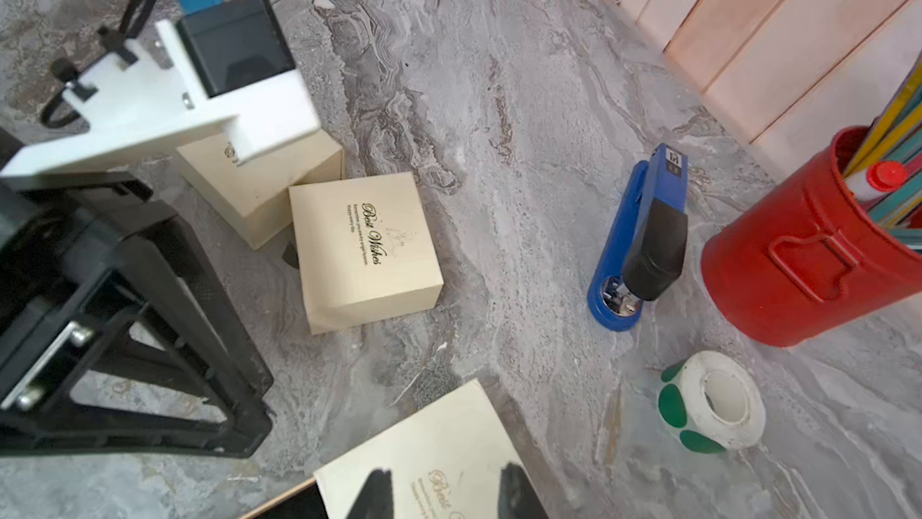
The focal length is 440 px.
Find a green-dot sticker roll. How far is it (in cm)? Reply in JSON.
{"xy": [713, 398], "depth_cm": 27.0}
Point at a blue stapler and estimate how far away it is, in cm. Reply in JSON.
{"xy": [642, 248], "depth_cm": 27.4}
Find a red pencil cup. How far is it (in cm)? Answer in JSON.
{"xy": [817, 254], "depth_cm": 26.2}
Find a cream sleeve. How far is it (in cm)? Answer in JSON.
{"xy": [445, 510], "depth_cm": 20.6}
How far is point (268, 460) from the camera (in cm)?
23.4
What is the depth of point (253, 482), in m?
0.228
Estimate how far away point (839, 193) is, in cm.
24.8
